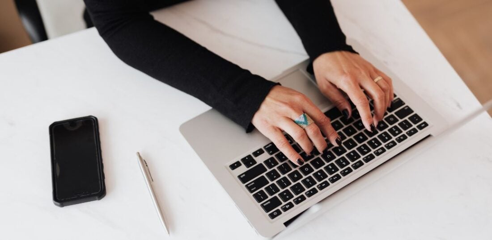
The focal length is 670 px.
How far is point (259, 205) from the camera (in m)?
0.949
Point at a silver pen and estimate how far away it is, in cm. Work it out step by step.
Location: (151, 190)
Edge pixels: (137, 151), (167, 234)
Size in pixels = √((167 - 137)² + (234 - 151)²) = 88 px
Physical size ≈ 12.8 cm
Depth = focal length × physical size / size in pixels = 670 × 12.8 / 88 = 97.5 cm
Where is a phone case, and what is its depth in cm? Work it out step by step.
Location: (99, 164)
Edge pixels: (77, 117), (78, 203)
Size in pixels = √((78 - 77)² + (203 - 117)²) = 86 px
Physical size ≈ 12.2 cm
Depth = focal length × physical size / size in pixels = 670 × 12.2 / 86 = 95.0 cm
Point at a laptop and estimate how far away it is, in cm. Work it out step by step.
Location: (319, 171)
Edge pixels: (215, 175), (443, 118)
Size in pixels = √((443 - 215)² + (175 - 118)²) = 235 px
Physical size ≈ 35.2 cm
Depth = focal length × physical size / size in pixels = 670 × 35.2 / 235 = 100.4 cm
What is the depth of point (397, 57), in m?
1.145
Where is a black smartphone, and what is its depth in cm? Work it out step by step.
Location: (75, 161)
Edge pixels: (74, 118), (77, 203)
Size in pixels = √((77 - 74)² + (203 - 118)²) = 85 px
Physical size ≈ 12.4 cm
Depth = focal length × physical size / size in pixels = 670 × 12.4 / 85 = 97.7 cm
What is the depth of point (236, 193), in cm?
95.7
